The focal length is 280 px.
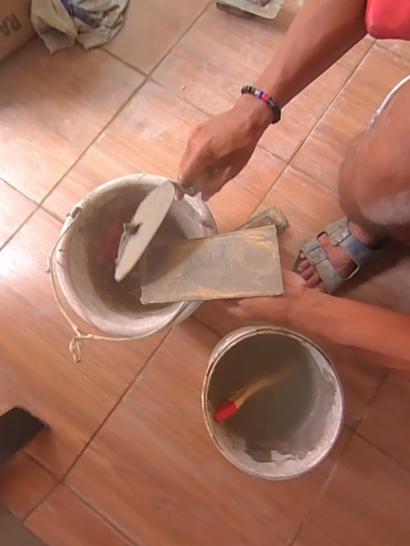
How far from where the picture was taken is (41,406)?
1.750ft

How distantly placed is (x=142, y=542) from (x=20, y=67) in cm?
100.4

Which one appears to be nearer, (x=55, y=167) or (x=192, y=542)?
(x=192, y=542)

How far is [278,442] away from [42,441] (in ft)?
1.377

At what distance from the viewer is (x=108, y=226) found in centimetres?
50.7

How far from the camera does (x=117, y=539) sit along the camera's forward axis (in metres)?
0.478

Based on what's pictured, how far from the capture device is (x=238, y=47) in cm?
65.4

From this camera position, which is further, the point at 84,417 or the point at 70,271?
the point at 84,417

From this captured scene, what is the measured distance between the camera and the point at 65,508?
466 millimetres

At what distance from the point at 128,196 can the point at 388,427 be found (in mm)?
637

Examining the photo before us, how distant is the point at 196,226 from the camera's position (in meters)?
0.477

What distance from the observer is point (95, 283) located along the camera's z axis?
18.91 inches

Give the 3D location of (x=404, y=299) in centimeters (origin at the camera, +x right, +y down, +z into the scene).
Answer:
(40.4, 5.3, 54.8)

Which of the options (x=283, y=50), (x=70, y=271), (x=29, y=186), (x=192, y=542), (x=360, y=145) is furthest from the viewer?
(x=29, y=186)

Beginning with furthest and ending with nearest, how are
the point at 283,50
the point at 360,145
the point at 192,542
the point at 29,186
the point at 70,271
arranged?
1. the point at 29,186
2. the point at 192,542
3. the point at 70,271
4. the point at 283,50
5. the point at 360,145

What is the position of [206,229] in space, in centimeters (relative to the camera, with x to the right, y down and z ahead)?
(0.4, -6.9, 43.2)

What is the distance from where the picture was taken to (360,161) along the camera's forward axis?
228mm

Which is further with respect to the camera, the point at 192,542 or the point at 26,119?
the point at 26,119

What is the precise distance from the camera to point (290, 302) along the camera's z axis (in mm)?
302

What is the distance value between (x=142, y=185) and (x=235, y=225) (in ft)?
0.709

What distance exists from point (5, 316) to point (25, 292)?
0.193 ft

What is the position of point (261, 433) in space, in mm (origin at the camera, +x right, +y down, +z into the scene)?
(90, 252, 439)

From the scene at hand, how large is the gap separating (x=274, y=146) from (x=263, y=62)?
22.0cm
